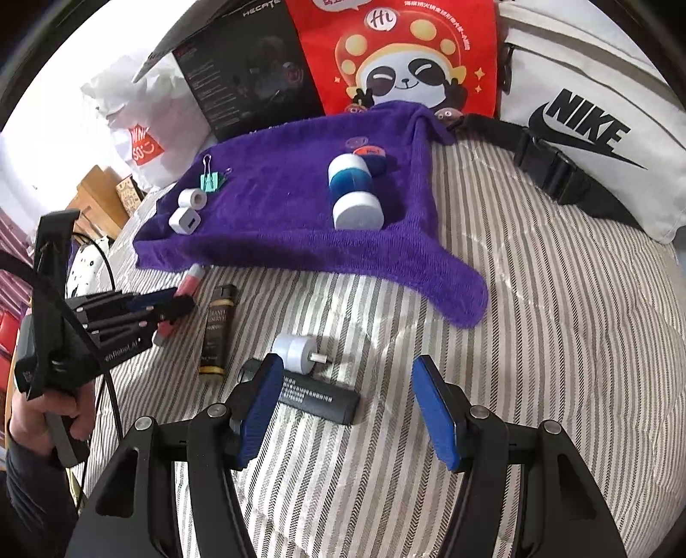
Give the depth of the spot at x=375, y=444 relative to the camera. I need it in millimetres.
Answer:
127 millimeters
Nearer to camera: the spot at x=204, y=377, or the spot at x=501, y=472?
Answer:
the spot at x=501, y=472
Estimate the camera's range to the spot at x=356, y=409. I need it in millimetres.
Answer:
140 millimeters
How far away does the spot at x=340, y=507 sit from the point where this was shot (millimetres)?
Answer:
109 millimeters
